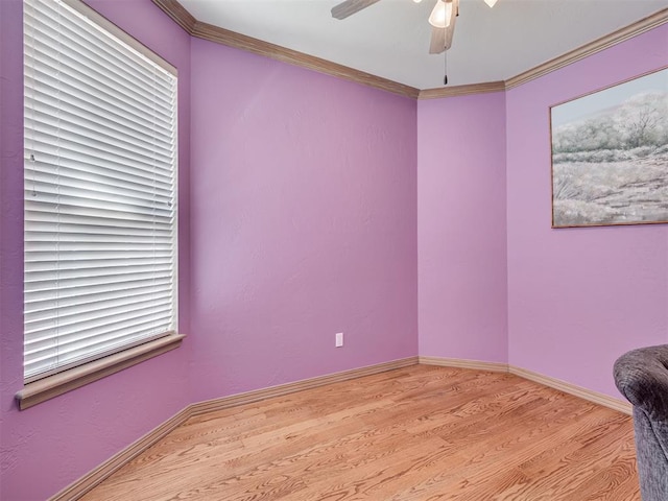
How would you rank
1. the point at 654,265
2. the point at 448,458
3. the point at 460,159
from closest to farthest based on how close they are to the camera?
1. the point at 448,458
2. the point at 654,265
3. the point at 460,159

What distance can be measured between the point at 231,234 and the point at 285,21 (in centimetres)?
142

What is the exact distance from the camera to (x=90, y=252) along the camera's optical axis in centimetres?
149

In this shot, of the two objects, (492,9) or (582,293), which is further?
(582,293)

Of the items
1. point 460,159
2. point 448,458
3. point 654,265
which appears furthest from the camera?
point 460,159

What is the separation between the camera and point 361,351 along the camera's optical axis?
108 inches

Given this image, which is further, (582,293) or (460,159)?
(460,159)

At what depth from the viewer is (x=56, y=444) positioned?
1319 millimetres

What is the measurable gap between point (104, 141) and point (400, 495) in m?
2.16

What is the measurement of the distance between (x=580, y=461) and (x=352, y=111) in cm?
274

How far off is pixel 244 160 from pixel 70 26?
1053 mm

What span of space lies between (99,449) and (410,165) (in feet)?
9.62

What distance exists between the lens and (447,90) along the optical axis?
2.93 metres

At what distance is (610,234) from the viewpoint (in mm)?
2199

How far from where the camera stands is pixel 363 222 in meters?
2.75

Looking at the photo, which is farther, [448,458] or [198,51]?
[198,51]

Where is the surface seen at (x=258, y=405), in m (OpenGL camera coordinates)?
(-0.53, -1.09, -2.25)

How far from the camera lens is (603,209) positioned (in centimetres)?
222

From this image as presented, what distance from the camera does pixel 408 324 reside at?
2996mm

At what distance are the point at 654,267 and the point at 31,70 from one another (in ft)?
11.1

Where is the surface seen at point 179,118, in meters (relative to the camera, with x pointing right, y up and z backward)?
(-0.96, 0.82, -1.99)

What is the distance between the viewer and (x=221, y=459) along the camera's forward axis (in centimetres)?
167

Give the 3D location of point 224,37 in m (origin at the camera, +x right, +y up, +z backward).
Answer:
(-0.73, 1.43, -2.13)
